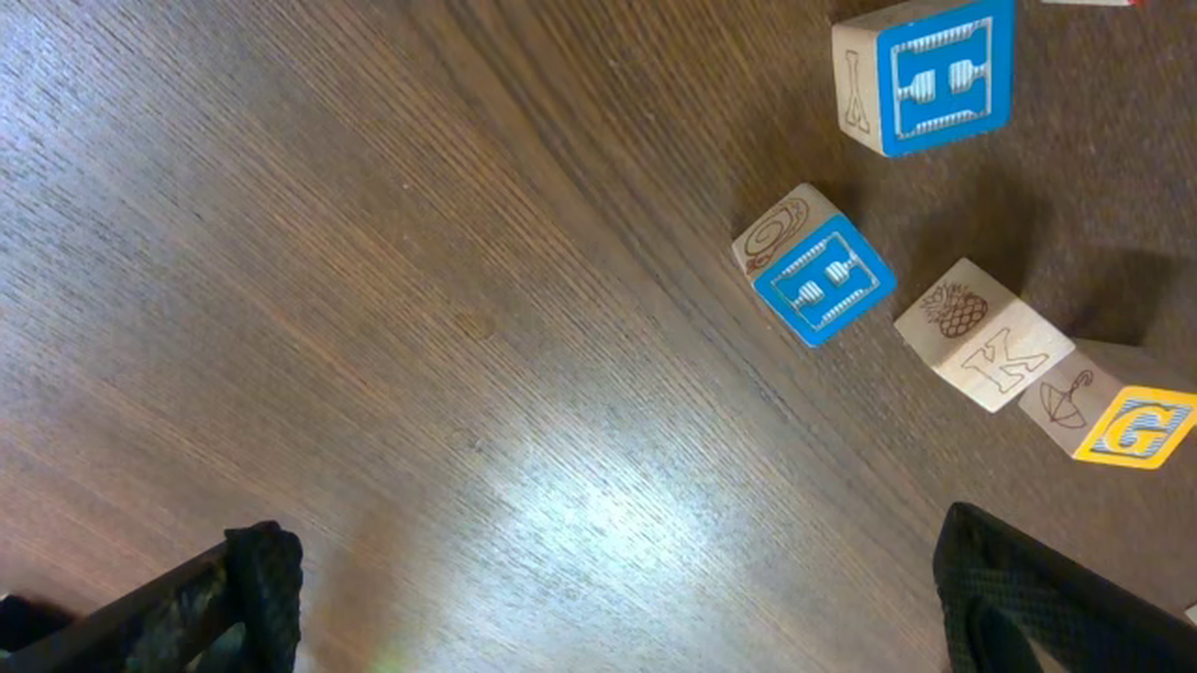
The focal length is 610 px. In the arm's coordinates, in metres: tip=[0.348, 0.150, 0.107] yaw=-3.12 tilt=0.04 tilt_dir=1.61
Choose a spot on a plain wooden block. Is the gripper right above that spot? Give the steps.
Plain wooden block: at (979, 335)
Spot straight below the gripper: (597, 271)
Error right in the image ≈ 0.111 m
Error up in the image ≈ -0.006 m
Image right, in the arm's axes = (cos(yaw), sin(yaw)) = (cos(-3.12), sin(-3.12)) = (-1.000, -0.022)
Image up, in the arm's axes = (-sin(yaw), cos(yaw)) = (0.022, -1.000)
Move = error right × image right + error up × image up = 0.111 × (-1.000, -0.022) + (-0.006) × (0.022, -1.000) = (-0.111, 0.004) m
Goal = tip + move = (0.348, 0.150) + (-0.111, 0.004) = (0.237, 0.154) m
Distance to move = √((-0.111)² + 0.004²) = 0.111 m
Lined up (within 0.02 m)? 0.111 ≥ 0.02, so no
